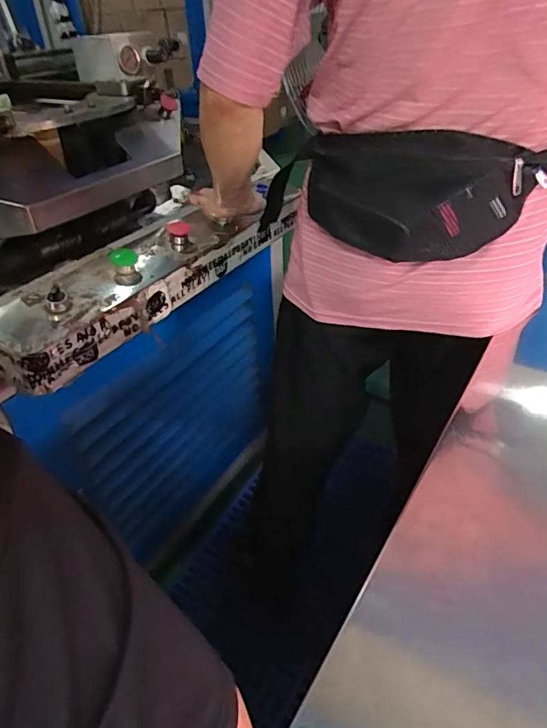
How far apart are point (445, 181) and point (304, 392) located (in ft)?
1.476

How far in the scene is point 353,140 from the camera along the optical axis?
589 millimetres

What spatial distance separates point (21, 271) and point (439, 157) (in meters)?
0.668

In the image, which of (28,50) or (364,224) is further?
(28,50)

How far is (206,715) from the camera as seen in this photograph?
246 mm

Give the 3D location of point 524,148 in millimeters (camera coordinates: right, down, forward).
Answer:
(272, -234, 541)

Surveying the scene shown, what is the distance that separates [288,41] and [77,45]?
85.2 centimetres

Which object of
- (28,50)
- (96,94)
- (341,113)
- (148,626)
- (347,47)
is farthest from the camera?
(28,50)

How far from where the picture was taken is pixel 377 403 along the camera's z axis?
5.323ft

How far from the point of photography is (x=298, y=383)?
881mm

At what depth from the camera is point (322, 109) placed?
615 millimetres

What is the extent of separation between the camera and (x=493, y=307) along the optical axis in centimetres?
64.6

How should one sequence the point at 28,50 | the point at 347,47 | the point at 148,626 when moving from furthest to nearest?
the point at 28,50 → the point at 347,47 → the point at 148,626

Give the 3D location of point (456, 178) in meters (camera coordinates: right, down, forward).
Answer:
(0.194, -0.198, 0.528)

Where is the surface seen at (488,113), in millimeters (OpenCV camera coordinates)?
(228, -266, 527)

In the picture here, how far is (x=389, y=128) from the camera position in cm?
56.0

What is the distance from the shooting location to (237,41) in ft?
1.665

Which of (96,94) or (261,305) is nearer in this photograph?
(96,94)

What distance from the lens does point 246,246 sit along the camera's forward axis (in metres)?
0.868

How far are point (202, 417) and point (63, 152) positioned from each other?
23.17 inches

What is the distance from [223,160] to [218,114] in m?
0.078

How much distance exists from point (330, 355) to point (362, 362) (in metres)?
0.053
